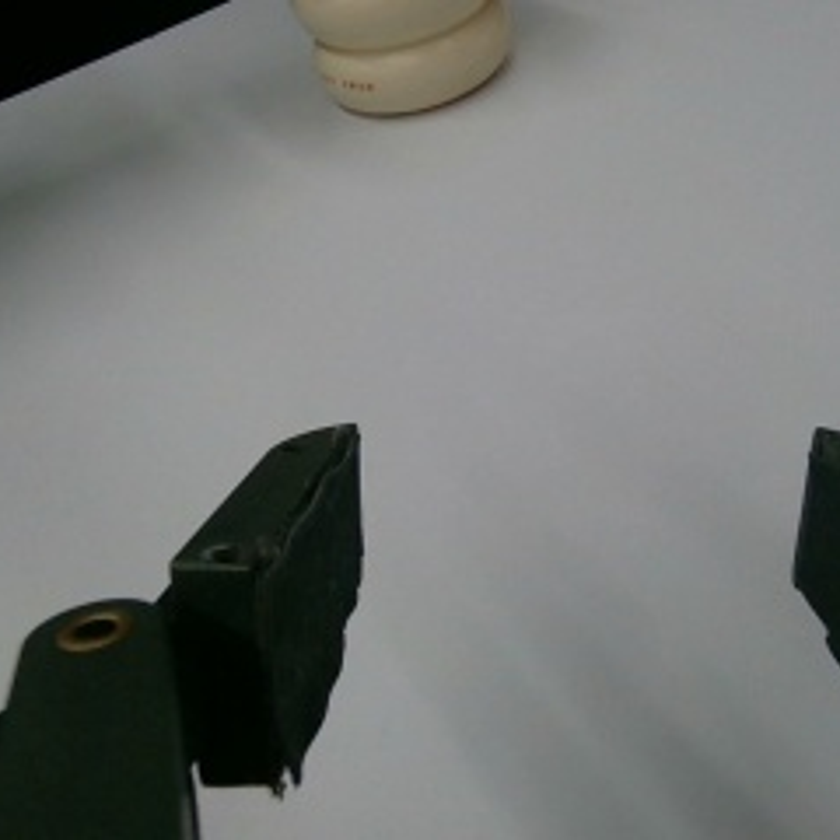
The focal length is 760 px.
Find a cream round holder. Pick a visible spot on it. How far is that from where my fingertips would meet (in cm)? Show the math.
Where the fingertips would meet: at (566, 464), depth: about 11.2 cm
Cream round holder: at (407, 54), depth: about 35.1 cm
Ahead = object depth - fingertip depth = 35.1 - 11.2 = 23.9 cm
Right of the fingertips: about -5.4 cm
Down from the fingertips: about -17.6 cm
Total distance = sqrt(ahead^2 + right^2 + down^2) = sqrt(23.9^2 + (-5.4)^2 + (-17.6)^2) = 30.2 cm
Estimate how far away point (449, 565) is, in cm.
20.7
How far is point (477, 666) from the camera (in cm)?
18.7
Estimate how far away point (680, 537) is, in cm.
19.8
